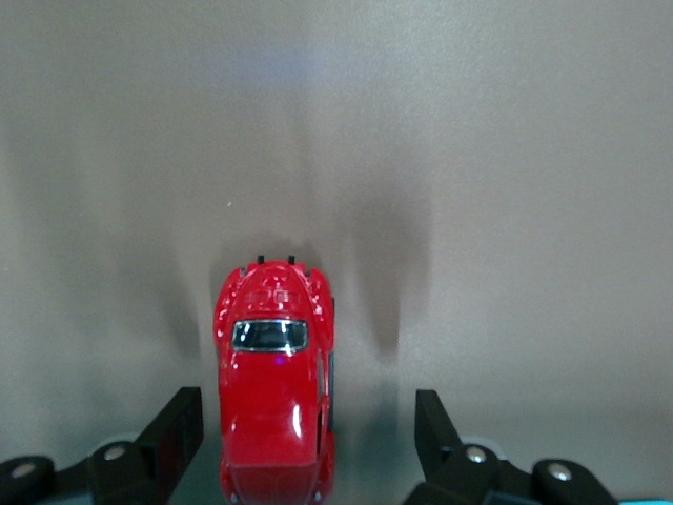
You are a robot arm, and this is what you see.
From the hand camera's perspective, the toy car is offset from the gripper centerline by 1.8 inches up.
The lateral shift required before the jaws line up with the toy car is 0.4 inches to the left.
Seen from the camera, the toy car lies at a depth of 5.2 inches.
